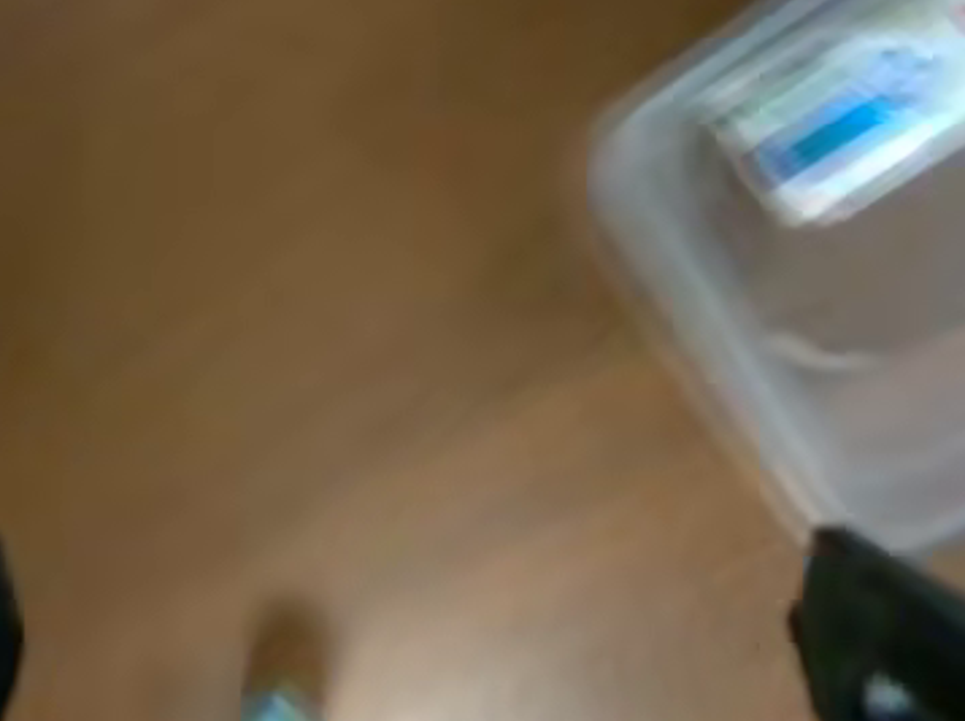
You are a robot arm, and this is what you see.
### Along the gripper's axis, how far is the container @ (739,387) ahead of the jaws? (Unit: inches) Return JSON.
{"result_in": 8.0}

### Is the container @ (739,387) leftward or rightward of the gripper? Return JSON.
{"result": "right"}

